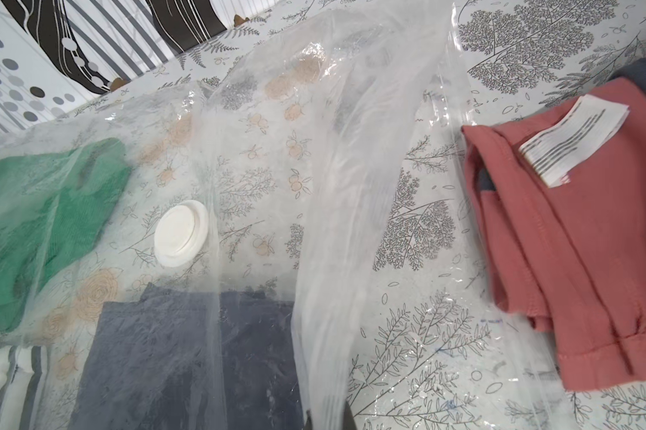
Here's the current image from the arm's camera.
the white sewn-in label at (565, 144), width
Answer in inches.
1.2 in
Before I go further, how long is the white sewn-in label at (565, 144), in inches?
2.6 in
